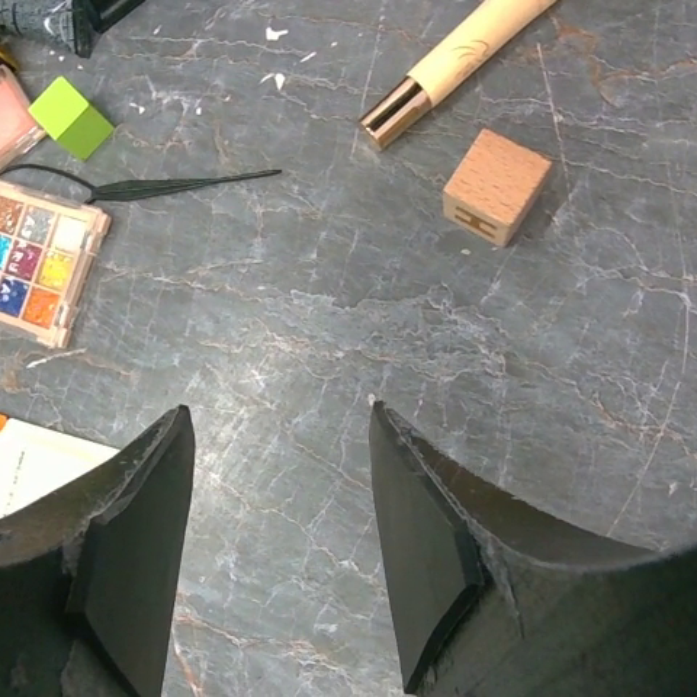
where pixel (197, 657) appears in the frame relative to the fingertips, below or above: below
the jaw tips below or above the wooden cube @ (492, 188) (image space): below
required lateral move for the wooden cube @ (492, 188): right
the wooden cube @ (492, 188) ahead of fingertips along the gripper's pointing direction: 4.6 inches
